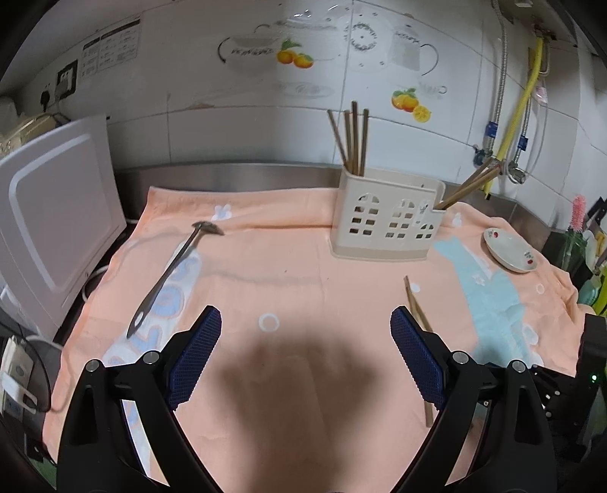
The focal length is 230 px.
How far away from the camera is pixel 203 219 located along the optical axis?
426 mm

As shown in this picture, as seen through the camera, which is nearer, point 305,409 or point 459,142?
point 305,409

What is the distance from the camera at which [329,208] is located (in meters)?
0.439

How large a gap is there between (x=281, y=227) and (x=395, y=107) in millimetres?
331

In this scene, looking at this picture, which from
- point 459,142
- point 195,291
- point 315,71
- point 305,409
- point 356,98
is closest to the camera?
point 305,409

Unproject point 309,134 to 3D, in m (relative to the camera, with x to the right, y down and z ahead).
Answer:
(0.007, -0.208, 0.405)

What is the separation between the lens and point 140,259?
0.293 m

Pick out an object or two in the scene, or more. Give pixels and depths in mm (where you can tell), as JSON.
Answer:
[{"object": "metal spoon", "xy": [149, 298], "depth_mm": 256}, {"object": "chopsticks", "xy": [412, 300], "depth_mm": 318}, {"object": "yellow hose", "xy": [527, 91]}, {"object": "small white dish", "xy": [510, 250]}, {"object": "cream utensil holder", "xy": [387, 224], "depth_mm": 353}, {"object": "white appliance", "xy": [57, 212]}]

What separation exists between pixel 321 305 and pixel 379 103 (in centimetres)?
38.1

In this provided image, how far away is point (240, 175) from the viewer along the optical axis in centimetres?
41.0

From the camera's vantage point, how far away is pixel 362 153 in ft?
0.937

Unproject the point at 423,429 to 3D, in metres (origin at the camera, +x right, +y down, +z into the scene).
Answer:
(0.122, 0.193, 0.162)

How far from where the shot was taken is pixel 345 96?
366 millimetres

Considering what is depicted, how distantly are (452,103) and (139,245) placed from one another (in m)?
0.677

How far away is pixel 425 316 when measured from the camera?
29.5 centimetres

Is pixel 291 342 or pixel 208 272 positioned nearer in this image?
pixel 291 342

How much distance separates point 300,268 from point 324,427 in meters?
0.230

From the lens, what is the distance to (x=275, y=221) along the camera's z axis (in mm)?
432
